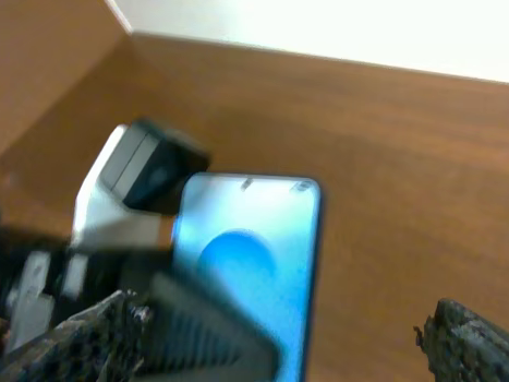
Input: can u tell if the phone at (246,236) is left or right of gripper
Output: left
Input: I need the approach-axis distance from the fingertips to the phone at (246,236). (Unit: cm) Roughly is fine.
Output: roughly 7 cm
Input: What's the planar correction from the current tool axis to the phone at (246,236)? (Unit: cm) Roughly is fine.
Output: 2 cm to the left, 2 cm down
